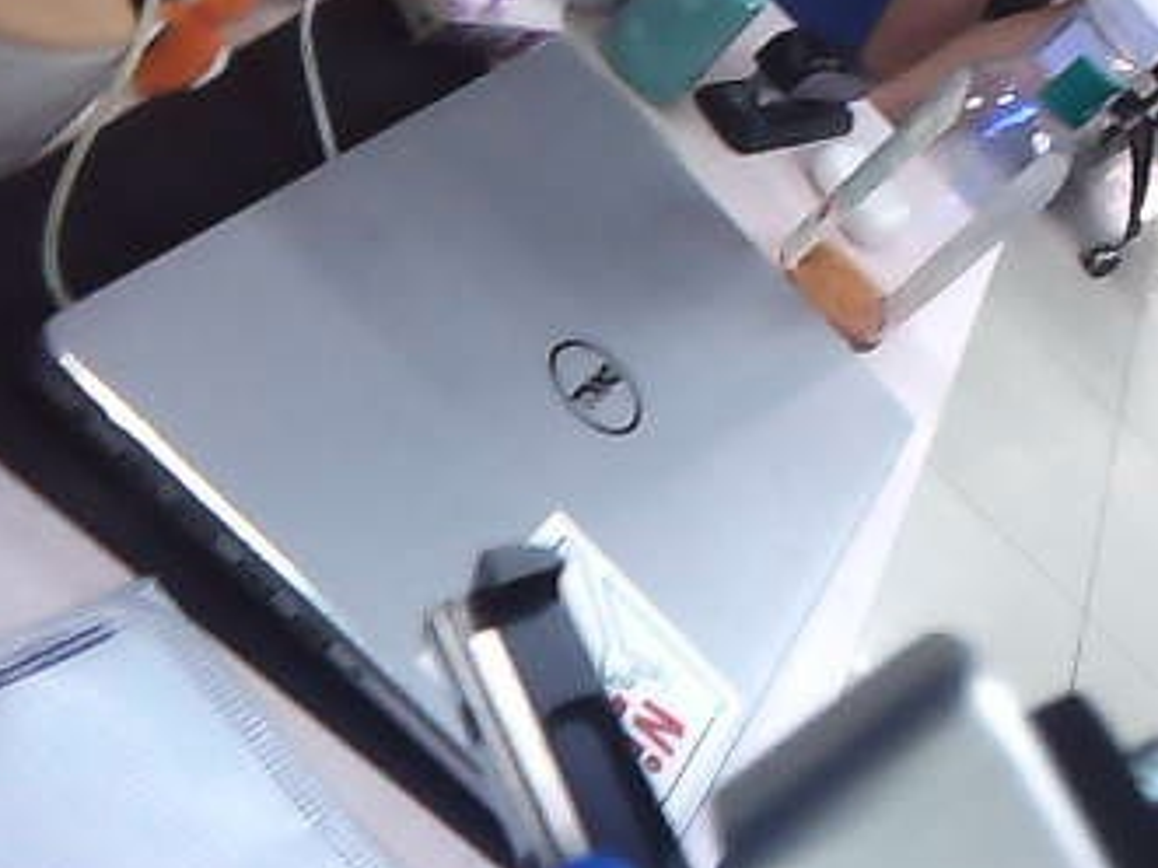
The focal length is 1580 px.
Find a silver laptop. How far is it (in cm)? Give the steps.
Pixel: (495, 323)
Opposite edges: (292, 185), (759, 692)
Span in the image = √((759 - 292)² + (692 - 185)²) = 689 px
Real span ≈ 22.3 cm
Distance from the camera = focal length · real span / span in the image = 1580 · 22.3 / 689 = 51.1 cm
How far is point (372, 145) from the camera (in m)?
0.542
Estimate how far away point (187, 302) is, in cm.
45.0
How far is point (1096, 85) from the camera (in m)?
0.653
